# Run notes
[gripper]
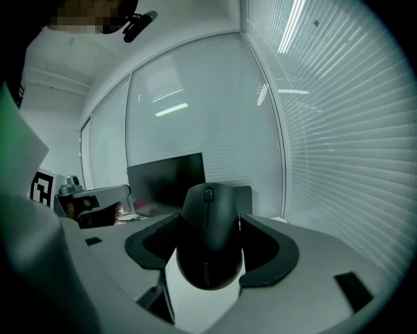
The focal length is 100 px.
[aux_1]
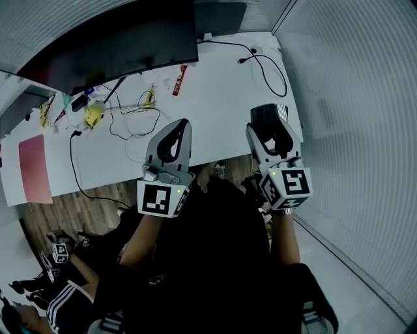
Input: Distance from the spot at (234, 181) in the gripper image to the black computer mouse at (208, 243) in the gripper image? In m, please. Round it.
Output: 0.54 metres.
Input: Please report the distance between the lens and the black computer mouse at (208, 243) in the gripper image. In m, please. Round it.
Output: 0.08 metres.
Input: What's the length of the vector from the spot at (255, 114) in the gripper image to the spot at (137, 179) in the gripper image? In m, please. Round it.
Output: 0.86 metres.
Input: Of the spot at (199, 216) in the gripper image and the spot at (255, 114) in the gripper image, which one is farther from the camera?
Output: The spot at (255, 114) in the gripper image.
